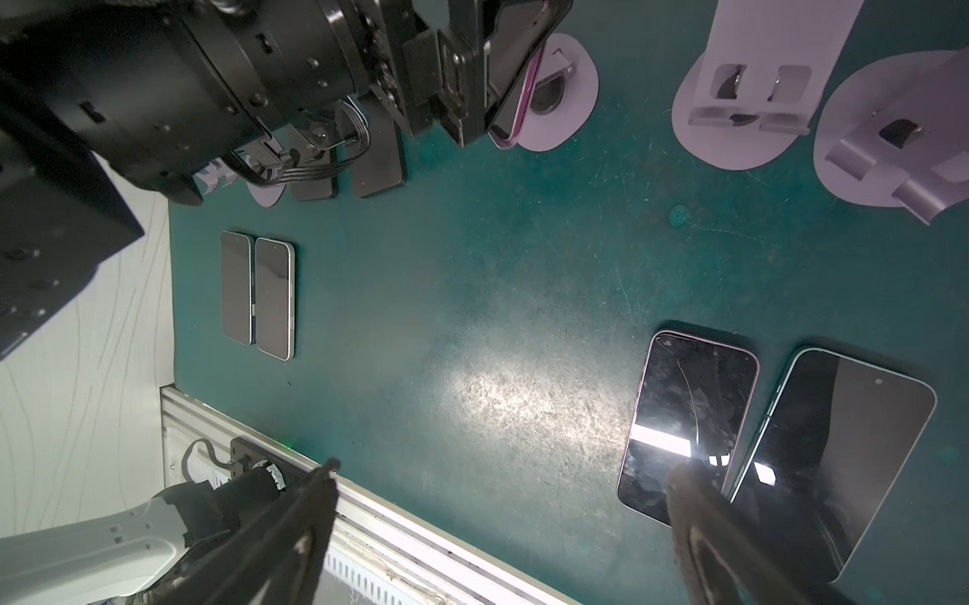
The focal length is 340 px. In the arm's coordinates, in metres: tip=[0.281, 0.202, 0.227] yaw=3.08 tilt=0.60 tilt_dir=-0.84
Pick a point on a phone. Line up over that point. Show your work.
Phone: pixel (698, 372)
Spot straight below the gripper: (609, 341)
Error right in the picture ≈ 0.065 m
Error up in the picture ≈ -0.015 m
Picture right, in the arm's axes = (cos(yaw), sin(yaw)) = (cos(3.08), sin(3.08)) = (-0.998, 0.062)
Picture up, in the arm's axes = (-sin(yaw), cos(yaw)) = (-0.062, -0.998)
Move = error right × picture right + error up × picture up = 0.065 × (-0.998, 0.062) + (-0.015) × (-0.062, -0.998) = (-0.064, 0.019) m
New position = tip + move = (0.281, 0.202) + (-0.064, 0.019) = (0.217, 0.221) m
Distance to move = √((-0.064)² + 0.019²) = 0.067 m
Lined up to begin with (within 0.02 m)? 0.067 ≥ 0.02, so no
